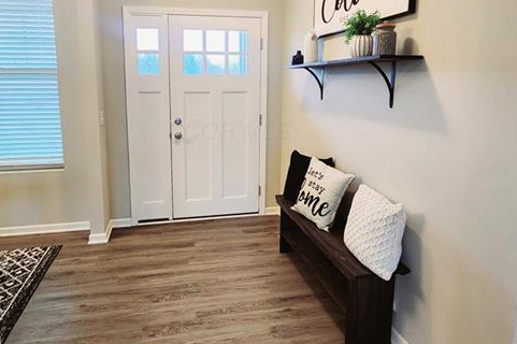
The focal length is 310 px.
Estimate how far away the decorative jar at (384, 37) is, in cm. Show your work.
Edge pixels: (384, 22), (384, 56)
Actual span ≈ 17.0 cm
Span in pixels = 56 - 22 = 34 px
Distance from the camera = focal length · actual span / span in pixels = 310 · 17.0 / 34 = 155.0 cm
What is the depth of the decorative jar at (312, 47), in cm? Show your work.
Edge pixels: (311, 31), (311, 62)
Actual span ≈ 24.0 cm
Span in pixels = 62 - 31 = 31 px
Distance from the camera = focal length · actual span / span in pixels = 310 · 24.0 / 31 = 240.0 cm
